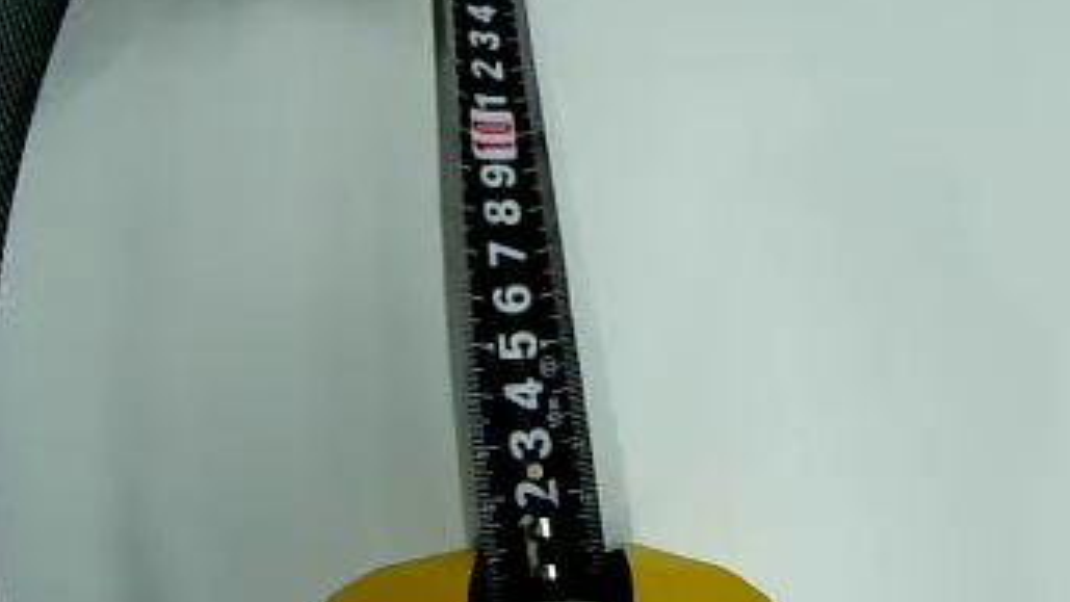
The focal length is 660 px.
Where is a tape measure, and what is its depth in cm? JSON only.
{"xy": [538, 534], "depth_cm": 10.7}
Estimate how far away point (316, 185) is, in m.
0.16
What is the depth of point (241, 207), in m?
0.16
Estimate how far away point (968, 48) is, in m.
0.17
